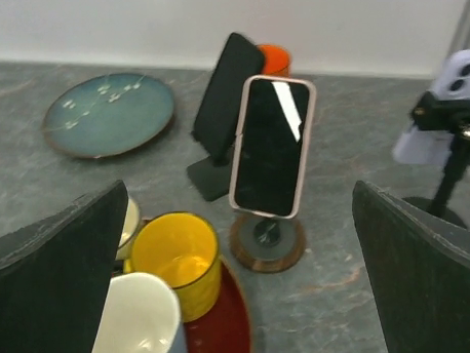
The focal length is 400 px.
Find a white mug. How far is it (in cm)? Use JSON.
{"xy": [133, 328], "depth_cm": 34.8}
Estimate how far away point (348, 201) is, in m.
0.54
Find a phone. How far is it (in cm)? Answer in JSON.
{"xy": [271, 144], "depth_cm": 43.2}
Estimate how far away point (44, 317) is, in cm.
9.0
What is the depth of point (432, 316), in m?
0.09
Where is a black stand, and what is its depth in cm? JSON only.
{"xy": [209, 178], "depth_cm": 56.8}
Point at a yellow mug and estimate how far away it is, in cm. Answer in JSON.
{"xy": [175, 262], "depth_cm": 46.0}
